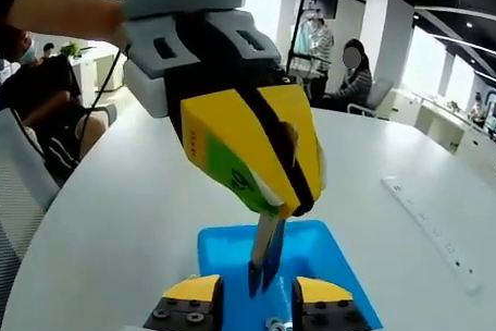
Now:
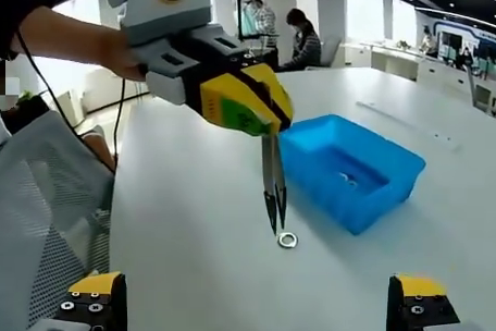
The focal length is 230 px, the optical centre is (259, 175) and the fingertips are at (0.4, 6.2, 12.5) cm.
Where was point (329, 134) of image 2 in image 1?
[302, 243]
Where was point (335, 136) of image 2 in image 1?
[311, 251]
